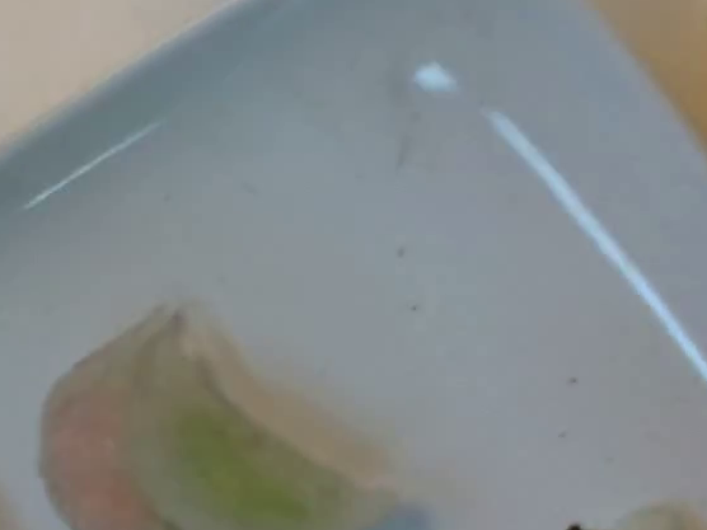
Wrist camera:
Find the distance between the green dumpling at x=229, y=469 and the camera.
The green dumpling at x=229, y=469 sits about 0.203 meters away.
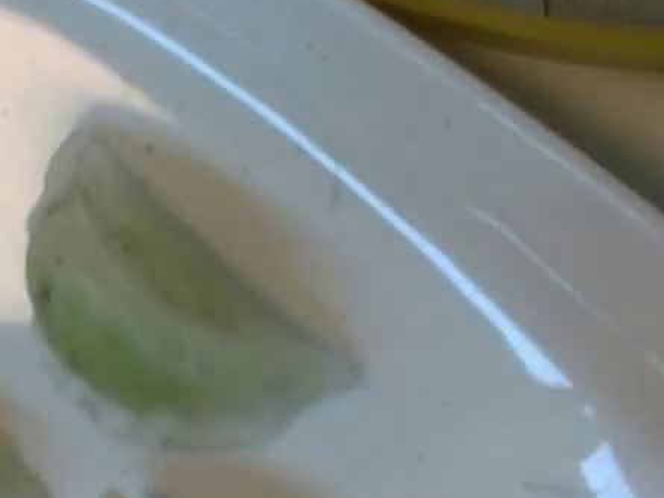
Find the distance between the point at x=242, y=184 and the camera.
The point at x=242, y=184 sits about 0.184 meters away.
